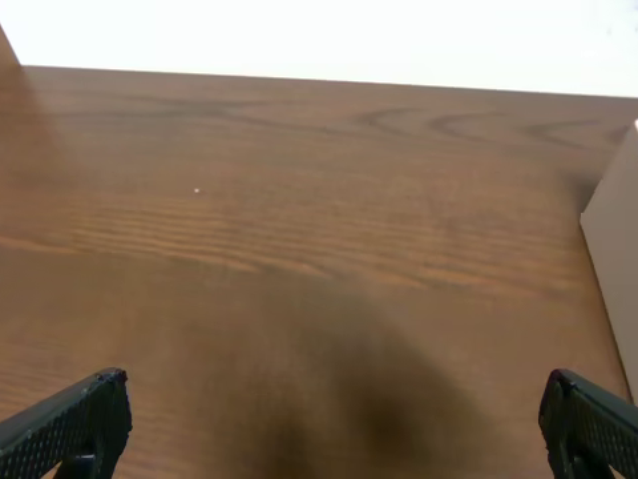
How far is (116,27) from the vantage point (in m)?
0.595

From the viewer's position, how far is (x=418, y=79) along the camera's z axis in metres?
0.583

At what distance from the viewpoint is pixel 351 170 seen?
17.59 inches

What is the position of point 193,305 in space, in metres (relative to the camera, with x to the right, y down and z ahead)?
(-0.094, 0.050, 0.328)

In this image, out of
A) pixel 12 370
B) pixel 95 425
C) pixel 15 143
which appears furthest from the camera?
pixel 15 143

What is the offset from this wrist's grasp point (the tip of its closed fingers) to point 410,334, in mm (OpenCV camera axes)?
(64, 34, 212)

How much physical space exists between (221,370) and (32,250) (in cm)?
21.2

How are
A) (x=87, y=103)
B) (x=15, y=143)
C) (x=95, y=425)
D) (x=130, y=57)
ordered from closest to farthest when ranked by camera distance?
(x=95, y=425) < (x=15, y=143) < (x=87, y=103) < (x=130, y=57)

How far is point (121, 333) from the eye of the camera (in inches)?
12.27

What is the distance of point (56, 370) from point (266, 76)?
461 mm

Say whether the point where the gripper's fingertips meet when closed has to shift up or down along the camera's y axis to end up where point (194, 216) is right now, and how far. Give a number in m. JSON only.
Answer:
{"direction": "up", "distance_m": 0.055}

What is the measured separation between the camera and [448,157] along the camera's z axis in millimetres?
460

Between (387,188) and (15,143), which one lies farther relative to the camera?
(15,143)

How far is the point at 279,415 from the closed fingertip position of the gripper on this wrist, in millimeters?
190

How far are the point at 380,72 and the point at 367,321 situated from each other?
39.6 centimetres

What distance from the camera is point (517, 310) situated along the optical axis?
319mm

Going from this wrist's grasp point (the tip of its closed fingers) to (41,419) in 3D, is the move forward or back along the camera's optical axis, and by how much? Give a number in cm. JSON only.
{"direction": "back", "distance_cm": 2.3}

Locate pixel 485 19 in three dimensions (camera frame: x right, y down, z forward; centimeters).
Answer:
(20.4, -26.8, 51.7)

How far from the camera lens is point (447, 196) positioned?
1.358ft

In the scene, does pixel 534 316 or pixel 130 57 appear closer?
pixel 534 316

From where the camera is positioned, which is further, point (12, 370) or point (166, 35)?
point (166, 35)

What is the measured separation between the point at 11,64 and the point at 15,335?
1.718 ft

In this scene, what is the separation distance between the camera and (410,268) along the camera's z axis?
0.351 meters

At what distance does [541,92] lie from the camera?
56.5 cm

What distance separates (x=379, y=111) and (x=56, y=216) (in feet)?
1.212

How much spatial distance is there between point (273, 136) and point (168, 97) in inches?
6.83

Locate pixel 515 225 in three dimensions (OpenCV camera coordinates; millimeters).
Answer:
(177, -13, 383)
